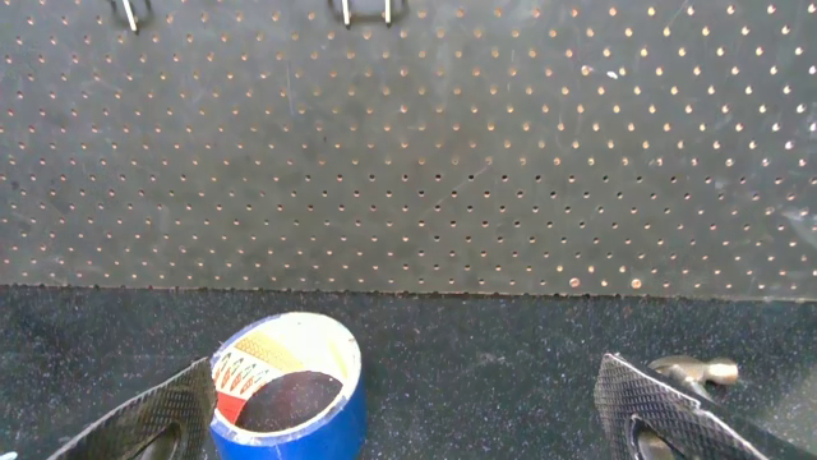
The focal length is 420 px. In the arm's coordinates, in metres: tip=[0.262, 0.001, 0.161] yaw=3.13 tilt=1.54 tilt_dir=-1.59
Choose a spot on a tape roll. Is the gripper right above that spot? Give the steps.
Tape roll: pixel (287, 385)
Spot straight below the gripper: below the picture
Offset right in the picture ≈ -0.085 m
Offset up in the picture ≈ 0.123 m
Picture right, in the arm's axes = (cos(yaw), sin(yaw)) = (cos(3.13), sin(3.13)) = (-1.000, 0.012)
Picture up, in the arm's axes = (-sin(yaw), cos(yaw)) = (-0.012, -1.000)
Move = offset right × picture right + offset up × picture up = -0.085 × (-1.000, 0.012) + 0.123 × (-0.012, -1.000) = (0.084, -0.124) m
New position = tip + move = (0.262, 0.001) + (0.084, -0.124) = (0.346, -0.123) m
Distance to move = √(0.084² + (-0.124)²) = 0.150 m
Lined up (within 0.02 m)? 0.150 ≥ 0.02, so no
